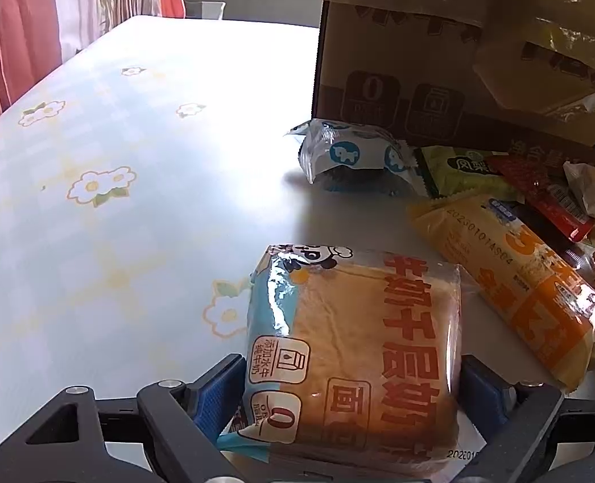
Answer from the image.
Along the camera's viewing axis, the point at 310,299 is 13.8 centimeters out.
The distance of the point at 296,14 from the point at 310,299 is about 150.2 centimeters.
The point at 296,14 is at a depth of 138.4 centimeters.
